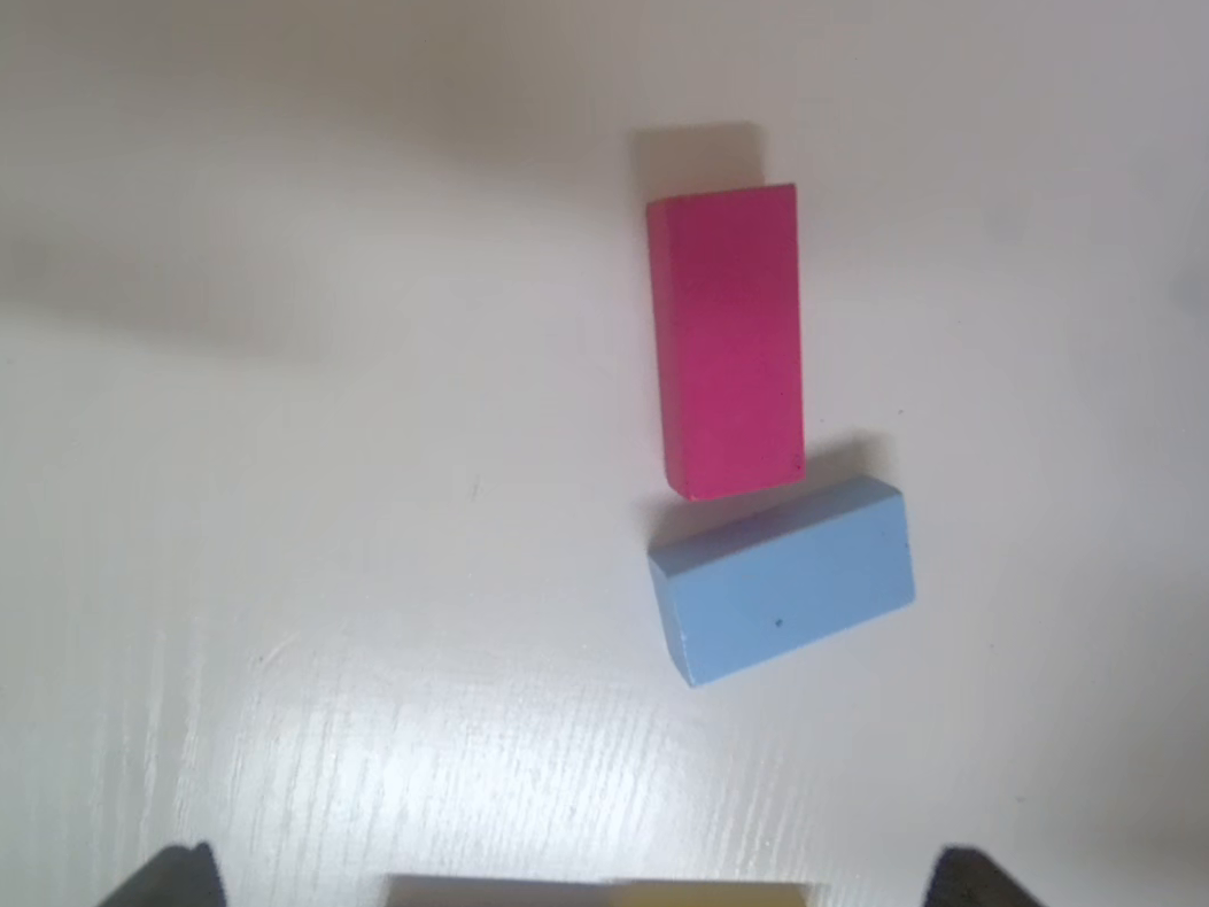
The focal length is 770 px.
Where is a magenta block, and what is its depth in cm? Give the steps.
Location: (726, 238)
Edges: (720, 193), (742, 493)
Apparent size = √((742 - 720)² + (493 - 193)²) = 301 px
Physical size ≈ 6.0 cm
Distance from the camera = focal length · physical size / apparent size = 770 · 6.0 / 301 = 15.3 cm
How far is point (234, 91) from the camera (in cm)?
14.5
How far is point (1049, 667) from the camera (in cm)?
22.1
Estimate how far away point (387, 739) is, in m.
0.180
